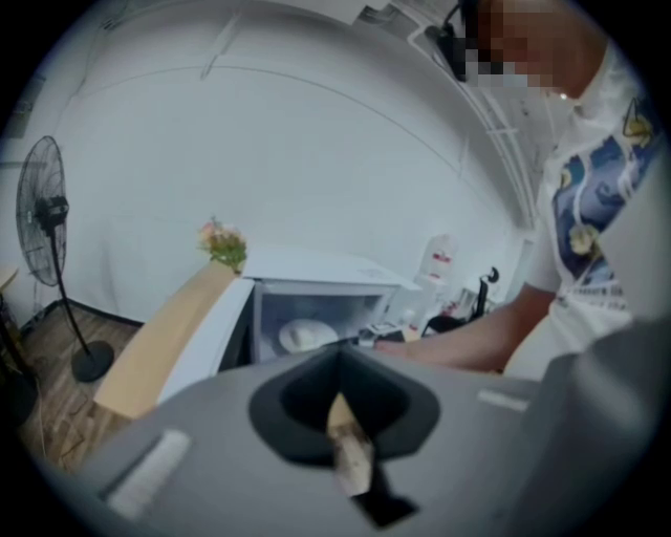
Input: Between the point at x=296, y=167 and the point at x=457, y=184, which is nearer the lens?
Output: The point at x=296, y=167
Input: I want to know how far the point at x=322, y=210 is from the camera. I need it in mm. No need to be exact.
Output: Approx. 1025 millimeters
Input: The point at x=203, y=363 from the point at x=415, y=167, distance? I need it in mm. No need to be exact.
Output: Approx. 1671 millimeters
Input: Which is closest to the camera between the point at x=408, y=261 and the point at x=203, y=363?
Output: The point at x=203, y=363
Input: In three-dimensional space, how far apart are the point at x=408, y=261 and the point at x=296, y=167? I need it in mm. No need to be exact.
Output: Approx. 1241 millimeters
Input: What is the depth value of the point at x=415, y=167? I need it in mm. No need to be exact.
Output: Approx. 1185 millimeters
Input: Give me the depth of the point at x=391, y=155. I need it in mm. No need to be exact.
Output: Approx. 1079 millimeters
